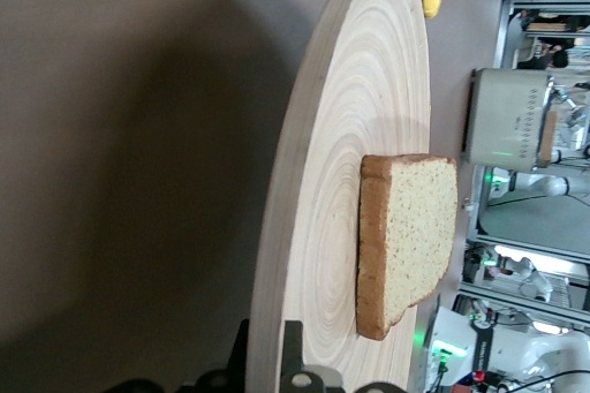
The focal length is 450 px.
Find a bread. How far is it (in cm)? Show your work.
Pixel: (408, 196)
Opposite edges: (404, 310), (410, 156)
Size in pixels = √((410 - 404)² + (310 - 156)²) = 154 px
Real size ≈ 9.5 cm
Depth = focal length × real size / size in pixels = 450 × 9.5 / 154 = 27.8 cm
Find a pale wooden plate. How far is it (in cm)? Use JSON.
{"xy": [360, 100], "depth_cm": 22.3}
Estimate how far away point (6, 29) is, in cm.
12.5
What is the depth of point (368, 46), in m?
0.22
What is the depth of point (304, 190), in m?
0.12
